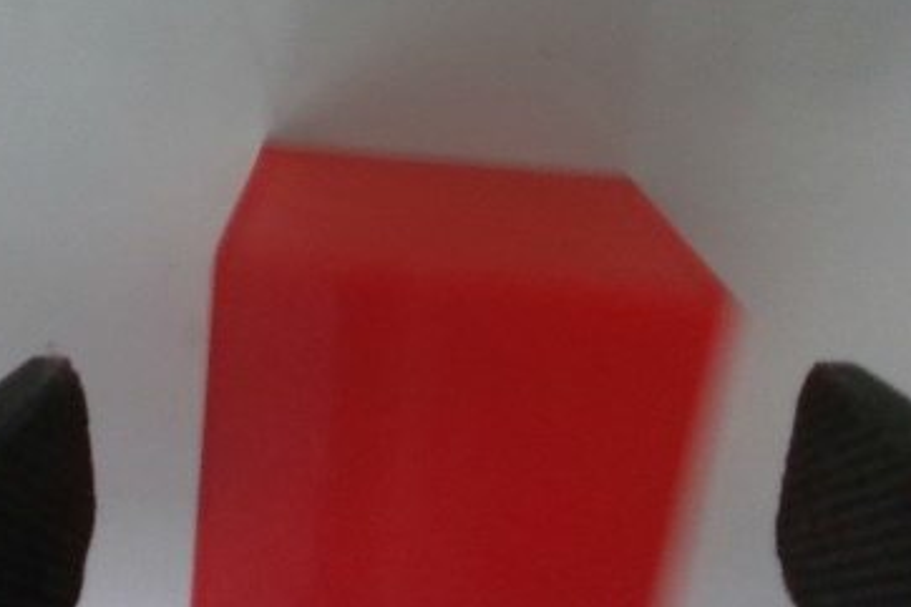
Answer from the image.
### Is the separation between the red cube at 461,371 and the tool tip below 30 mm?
Yep

